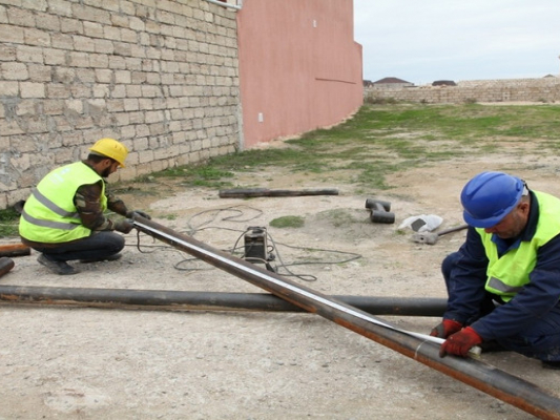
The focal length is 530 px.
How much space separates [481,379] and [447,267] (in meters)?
0.86

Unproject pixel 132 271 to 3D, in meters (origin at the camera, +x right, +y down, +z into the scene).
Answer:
(-1.31, 0.55, 4.74)

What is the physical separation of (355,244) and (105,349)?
3.06m

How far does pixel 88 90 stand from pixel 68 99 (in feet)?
1.59

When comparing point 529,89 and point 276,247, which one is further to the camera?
point 529,89

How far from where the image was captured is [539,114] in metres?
19.0

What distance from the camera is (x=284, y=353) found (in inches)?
121

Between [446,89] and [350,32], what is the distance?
31.6 ft

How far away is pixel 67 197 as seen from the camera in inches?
173

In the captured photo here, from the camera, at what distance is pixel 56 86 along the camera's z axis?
24.9 ft

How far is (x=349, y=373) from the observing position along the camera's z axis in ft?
9.31

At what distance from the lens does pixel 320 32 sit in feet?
63.2

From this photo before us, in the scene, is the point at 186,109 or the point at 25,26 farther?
the point at 186,109

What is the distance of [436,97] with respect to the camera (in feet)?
102

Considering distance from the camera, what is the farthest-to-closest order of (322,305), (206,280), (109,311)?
(206,280)
(109,311)
(322,305)

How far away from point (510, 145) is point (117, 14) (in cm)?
955

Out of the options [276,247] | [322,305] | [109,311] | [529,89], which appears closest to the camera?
[322,305]

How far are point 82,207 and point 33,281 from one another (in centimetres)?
76

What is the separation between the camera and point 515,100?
30.6 m

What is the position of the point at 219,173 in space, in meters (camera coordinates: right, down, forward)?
(-1.17, -0.70, 10.21)

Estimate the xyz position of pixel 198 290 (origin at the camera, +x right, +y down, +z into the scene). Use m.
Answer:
(-0.65, 0.64, 4.21)

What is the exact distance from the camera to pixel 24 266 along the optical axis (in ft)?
16.2

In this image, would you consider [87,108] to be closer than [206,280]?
No
